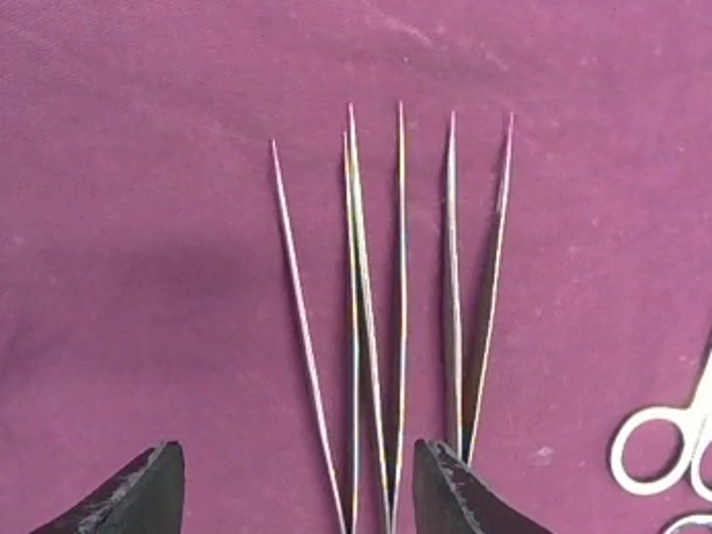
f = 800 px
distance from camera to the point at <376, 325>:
21 cm
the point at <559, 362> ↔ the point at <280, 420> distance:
8 cm
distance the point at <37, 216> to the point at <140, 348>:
4 cm
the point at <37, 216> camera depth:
19 cm
